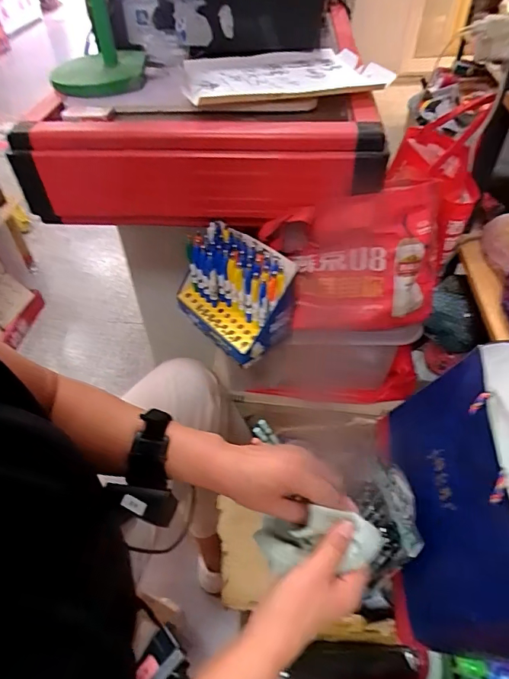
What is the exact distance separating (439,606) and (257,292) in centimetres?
41.2

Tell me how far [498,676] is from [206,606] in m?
0.528

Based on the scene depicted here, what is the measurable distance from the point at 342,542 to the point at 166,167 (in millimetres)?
510

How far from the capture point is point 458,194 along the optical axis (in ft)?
2.699

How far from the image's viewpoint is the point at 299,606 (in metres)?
0.355

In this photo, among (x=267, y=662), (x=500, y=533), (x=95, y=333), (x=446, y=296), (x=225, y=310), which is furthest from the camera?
(x=95, y=333)

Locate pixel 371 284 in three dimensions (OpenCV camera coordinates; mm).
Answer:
(173, -82, 652)

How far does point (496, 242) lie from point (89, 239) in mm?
1335

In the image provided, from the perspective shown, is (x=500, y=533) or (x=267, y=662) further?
(x=500, y=533)

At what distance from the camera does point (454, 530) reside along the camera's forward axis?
18.13 inches

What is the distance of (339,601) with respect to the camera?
363mm

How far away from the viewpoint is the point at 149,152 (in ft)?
1.932

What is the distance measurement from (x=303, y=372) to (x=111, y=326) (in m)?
0.772

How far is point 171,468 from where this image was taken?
433 mm

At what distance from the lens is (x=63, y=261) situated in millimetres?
1570

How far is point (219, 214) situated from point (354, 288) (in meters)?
0.230

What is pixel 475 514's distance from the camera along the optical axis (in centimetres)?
44.5

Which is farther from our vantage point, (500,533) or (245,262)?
(245,262)

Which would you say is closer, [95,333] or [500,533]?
[500,533]

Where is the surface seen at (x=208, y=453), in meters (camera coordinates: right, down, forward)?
(-0.045, 0.111, 0.429)

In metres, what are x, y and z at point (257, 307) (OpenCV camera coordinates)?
(0.004, -0.045, 0.633)

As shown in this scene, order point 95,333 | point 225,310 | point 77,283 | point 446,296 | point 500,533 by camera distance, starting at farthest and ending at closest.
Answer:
point 77,283
point 95,333
point 446,296
point 225,310
point 500,533

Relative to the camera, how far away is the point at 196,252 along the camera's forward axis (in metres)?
0.647
